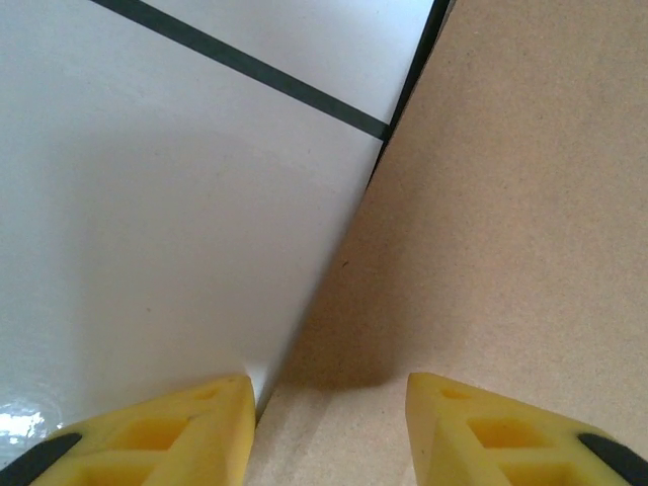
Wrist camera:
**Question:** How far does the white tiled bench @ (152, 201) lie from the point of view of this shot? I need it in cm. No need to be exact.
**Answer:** 8 cm.

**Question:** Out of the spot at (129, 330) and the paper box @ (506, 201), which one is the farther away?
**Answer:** The paper box @ (506, 201).

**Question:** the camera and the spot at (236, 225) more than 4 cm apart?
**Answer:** Yes.

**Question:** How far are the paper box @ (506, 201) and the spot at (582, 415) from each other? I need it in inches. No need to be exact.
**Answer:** 3 in.

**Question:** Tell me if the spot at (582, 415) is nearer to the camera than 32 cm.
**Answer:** Yes.

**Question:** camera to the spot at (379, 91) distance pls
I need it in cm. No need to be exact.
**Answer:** 9 cm.

